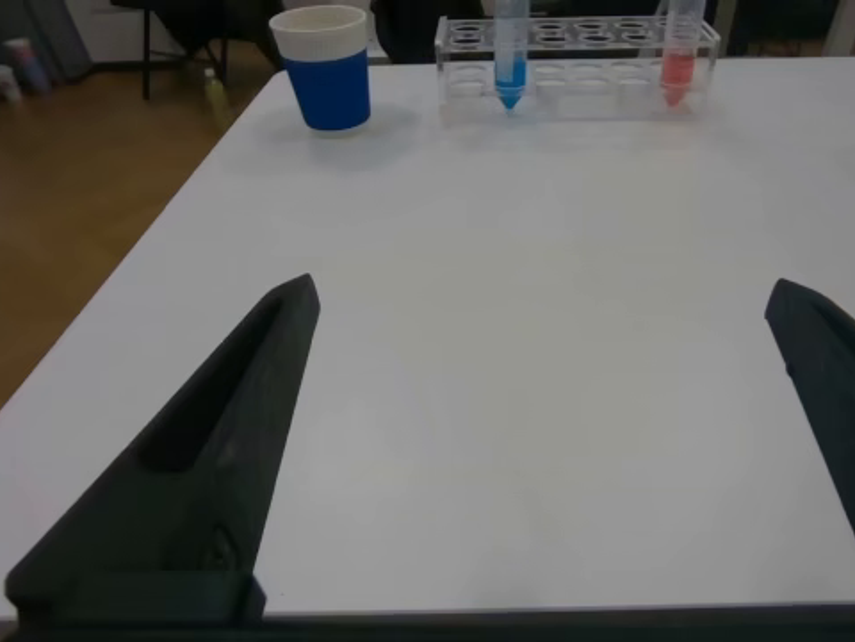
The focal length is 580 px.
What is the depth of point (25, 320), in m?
1.43
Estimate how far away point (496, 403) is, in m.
0.28
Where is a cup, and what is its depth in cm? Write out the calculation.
Location: (319, 32)
Edge pixels: (287, 70), (365, 68)
Span in pixels = √((365 - 287)² + (70 - 68)²) = 78 px
Real span ≈ 6.3 cm
Depth = focal length × real span / span in pixels = 580 × 6.3 / 78 = 46.8 cm
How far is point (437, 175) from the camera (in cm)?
45.0
